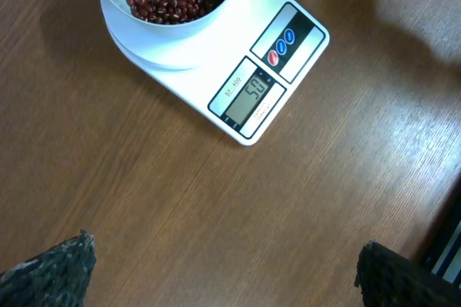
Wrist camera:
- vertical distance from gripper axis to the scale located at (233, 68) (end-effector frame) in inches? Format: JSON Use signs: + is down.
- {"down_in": -1.0}
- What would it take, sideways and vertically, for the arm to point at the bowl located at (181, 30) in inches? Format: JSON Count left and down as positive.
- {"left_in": 1.7, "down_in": -2.4}
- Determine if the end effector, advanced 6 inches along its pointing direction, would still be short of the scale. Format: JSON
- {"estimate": true}
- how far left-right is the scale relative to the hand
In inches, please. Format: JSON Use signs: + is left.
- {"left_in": -0.1}
